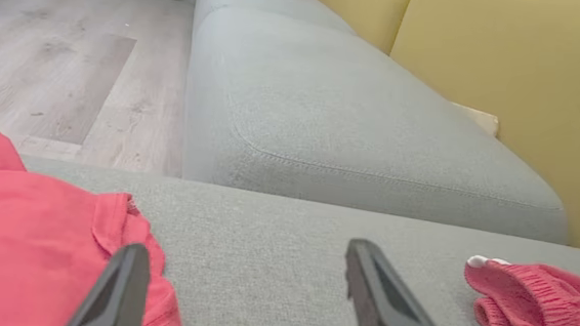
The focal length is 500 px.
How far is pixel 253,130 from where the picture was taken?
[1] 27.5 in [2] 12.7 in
[1] 27.5 in
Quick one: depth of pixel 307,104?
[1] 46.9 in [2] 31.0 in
[2] 31.0 in
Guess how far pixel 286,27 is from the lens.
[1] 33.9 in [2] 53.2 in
[2] 53.2 in
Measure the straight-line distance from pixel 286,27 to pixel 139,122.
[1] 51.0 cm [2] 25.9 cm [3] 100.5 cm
[1] 51.0 cm
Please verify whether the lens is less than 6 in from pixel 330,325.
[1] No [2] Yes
[1] No
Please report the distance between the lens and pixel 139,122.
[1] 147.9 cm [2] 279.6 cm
[1] 147.9 cm
